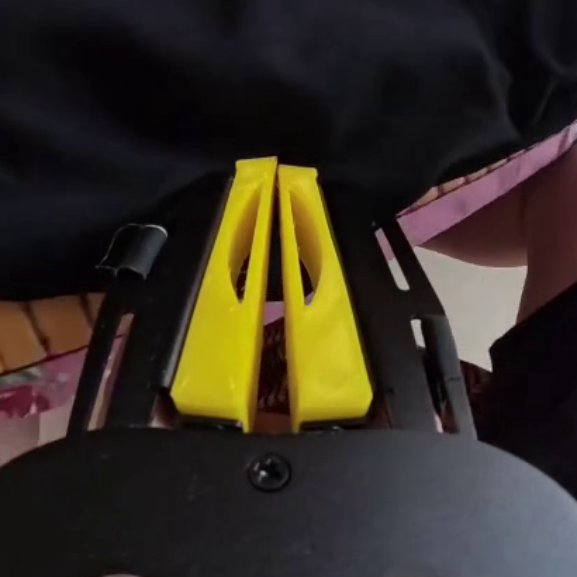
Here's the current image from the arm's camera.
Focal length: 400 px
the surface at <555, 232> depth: 31 centimeters.
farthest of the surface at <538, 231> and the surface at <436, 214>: The surface at <538, 231>.
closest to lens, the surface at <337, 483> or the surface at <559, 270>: The surface at <337, 483>.
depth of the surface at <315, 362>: 8 centimeters.
